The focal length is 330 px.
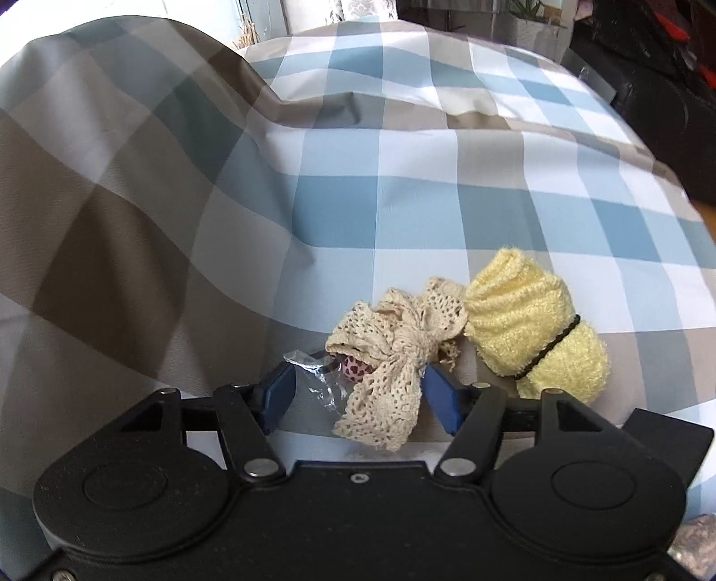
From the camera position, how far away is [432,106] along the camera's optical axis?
0.293 meters

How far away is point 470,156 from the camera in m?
0.240

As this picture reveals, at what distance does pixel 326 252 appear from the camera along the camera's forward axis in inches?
8.66

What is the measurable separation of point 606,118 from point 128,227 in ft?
1.594

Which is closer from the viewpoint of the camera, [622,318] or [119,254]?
[119,254]

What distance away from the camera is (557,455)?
0.192 ft

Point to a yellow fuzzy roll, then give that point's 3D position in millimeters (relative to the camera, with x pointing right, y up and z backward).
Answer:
(534, 329), at (76, -17, -132)

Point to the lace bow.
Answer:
(393,353)

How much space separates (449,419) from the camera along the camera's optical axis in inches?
4.12

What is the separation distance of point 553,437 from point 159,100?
8.93 inches

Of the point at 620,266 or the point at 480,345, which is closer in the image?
the point at 480,345

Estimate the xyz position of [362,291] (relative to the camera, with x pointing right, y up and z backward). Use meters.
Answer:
(0.000, 0.000, -0.206)

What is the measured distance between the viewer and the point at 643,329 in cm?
17.0

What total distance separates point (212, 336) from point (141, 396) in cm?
4.6

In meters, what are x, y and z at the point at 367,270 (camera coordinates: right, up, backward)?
(0.003, 0.013, -0.213)

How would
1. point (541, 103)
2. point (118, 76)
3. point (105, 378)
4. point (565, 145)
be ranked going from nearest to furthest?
point (105, 378)
point (118, 76)
point (565, 145)
point (541, 103)

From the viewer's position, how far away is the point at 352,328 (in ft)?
0.494

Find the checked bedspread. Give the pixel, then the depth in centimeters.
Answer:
(402, 201), 23.3 centimeters

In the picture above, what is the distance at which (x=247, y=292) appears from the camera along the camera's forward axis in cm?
17.6

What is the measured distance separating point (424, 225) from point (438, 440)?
0.459 ft
